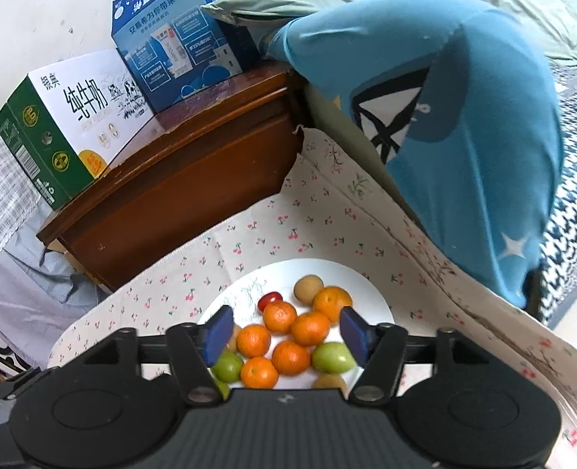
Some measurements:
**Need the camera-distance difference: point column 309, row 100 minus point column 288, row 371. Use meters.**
around 0.127 m

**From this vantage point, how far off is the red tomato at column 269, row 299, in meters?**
around 0.265 m

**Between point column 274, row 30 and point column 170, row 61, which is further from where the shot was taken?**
point column 170, row 61

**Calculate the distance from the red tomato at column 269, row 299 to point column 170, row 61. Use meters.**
around 0.496 m

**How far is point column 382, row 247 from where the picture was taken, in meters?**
around 0.266 m

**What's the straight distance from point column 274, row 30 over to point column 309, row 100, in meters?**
around 0.171 m

